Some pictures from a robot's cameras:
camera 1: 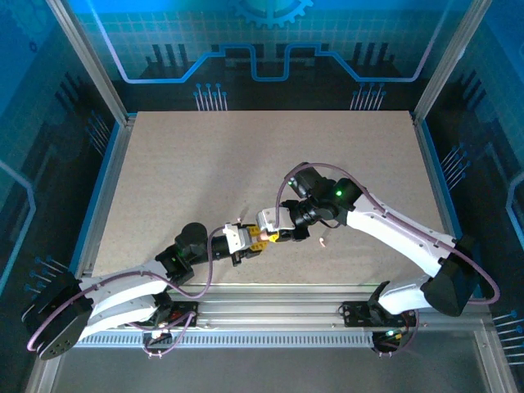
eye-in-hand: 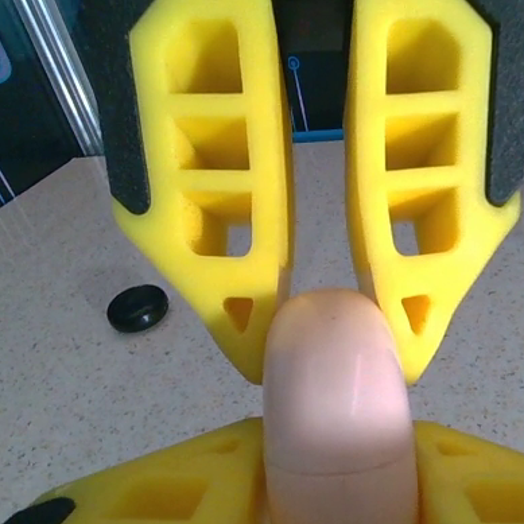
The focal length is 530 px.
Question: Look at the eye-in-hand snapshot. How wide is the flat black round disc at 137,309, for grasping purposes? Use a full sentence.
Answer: The flat black round disc at 137,309 has a width of 1.9 inches.

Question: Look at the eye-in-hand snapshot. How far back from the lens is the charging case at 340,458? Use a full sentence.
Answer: Measured from the camera, the charging case at 340,458 is 2.4 inches away.

